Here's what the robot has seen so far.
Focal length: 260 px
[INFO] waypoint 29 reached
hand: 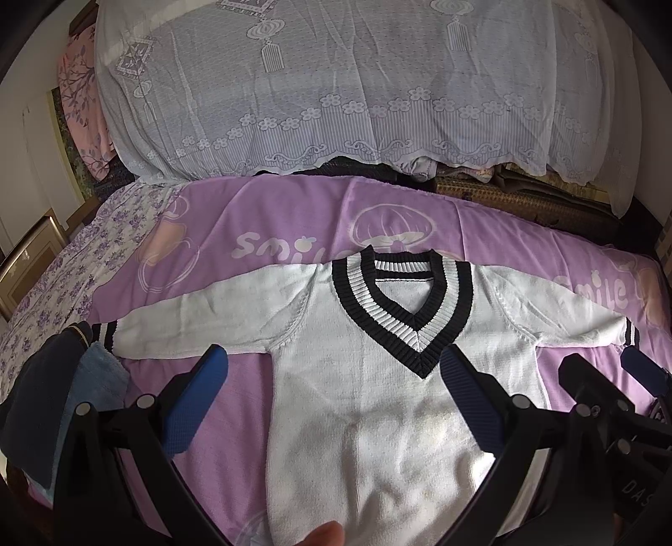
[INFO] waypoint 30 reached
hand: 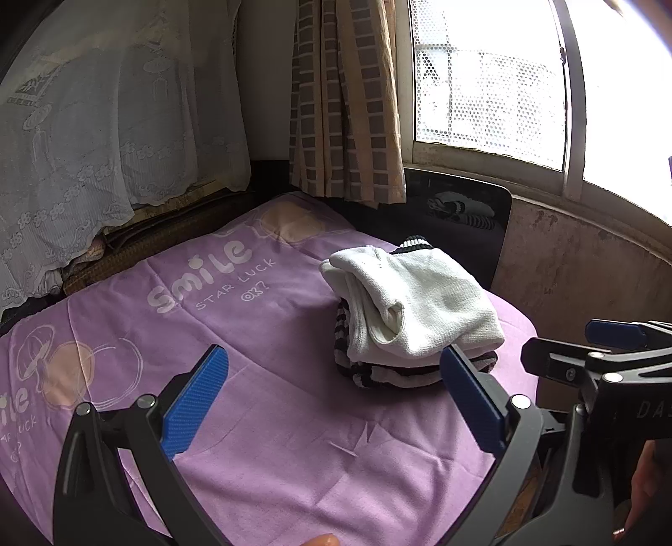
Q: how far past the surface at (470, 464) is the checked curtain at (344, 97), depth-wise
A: Approx. 32.3 cm.
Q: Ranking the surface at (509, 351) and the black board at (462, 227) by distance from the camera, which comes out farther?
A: The black board at (462, 227).
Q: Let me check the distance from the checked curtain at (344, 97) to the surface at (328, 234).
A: Approx. 34.0 cm.
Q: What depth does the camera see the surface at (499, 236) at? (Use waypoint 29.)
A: Approx. 41.0 cm.
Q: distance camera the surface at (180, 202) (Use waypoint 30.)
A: Approx. 65.5 cm.
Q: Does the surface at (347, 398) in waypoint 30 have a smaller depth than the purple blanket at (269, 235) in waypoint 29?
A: Yes.
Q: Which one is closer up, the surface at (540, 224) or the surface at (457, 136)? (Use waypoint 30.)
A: The surface at (540, 224).
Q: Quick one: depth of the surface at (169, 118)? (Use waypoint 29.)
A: Approx. 56.4 cm.
